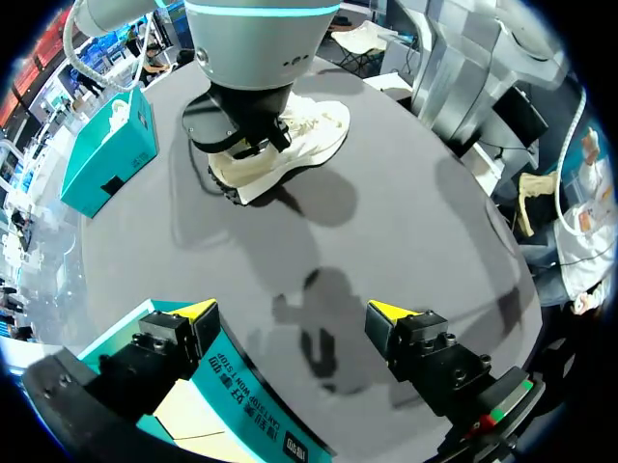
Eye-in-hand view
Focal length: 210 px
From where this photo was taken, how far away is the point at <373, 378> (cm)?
24.3cm
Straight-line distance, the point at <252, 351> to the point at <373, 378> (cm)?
19.3cm
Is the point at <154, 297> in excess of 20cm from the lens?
yes
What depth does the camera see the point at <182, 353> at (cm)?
6.0cm
